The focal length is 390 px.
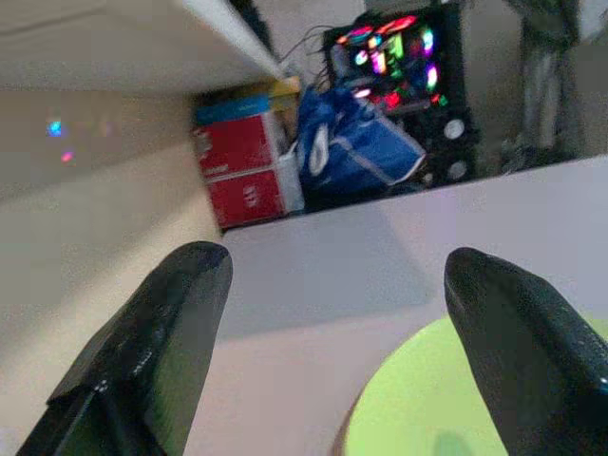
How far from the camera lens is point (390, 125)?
0.843 metres

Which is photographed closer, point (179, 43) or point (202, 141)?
point (179, 43)

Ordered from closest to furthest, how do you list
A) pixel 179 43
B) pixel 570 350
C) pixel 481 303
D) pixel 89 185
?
pixel 570 350 < pixel 481 303 < pixel 179 43 < pixel 89 185

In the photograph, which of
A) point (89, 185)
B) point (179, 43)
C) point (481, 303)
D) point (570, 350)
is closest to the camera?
point (570, 350)

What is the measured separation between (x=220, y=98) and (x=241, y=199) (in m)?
0.251

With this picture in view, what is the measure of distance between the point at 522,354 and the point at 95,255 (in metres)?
0.398

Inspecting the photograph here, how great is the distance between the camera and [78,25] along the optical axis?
20.8 cm

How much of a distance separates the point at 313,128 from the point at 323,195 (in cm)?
14.1

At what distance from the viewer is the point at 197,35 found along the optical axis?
30.0 cm

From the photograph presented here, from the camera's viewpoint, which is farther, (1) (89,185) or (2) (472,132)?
(2) (472,132)

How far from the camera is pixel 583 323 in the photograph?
0.218 ft

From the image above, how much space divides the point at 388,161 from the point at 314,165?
15.9cm

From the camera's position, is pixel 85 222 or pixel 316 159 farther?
pixel 316 159

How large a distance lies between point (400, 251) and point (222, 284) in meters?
0.425

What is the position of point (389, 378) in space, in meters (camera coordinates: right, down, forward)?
(0.057, 0.105, 0.266)

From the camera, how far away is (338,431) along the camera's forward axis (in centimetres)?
24.6

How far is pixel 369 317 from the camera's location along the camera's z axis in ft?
1.202

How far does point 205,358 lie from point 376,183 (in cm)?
76.4

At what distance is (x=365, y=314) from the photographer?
372 mm

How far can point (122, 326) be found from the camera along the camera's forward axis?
0.064 meters

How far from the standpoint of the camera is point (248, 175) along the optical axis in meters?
0.772

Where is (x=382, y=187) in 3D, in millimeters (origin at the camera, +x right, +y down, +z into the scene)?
(159, -82, 823)

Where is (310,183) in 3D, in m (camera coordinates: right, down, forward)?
(0.006, -0.089, 0.812)
